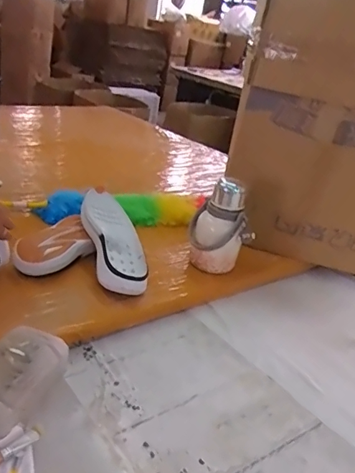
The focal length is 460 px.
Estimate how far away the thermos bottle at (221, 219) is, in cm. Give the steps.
Edge pixels: (245, 188), (193, 265)
Actual span: about 19.6 cm
Span in the image = sqrt((245 - 193)^2 + (265 - 188)^2) = 93 px
Distance = focal length * actual span / span in the image = 460 * 19.6 / 93 = 96.9 cm
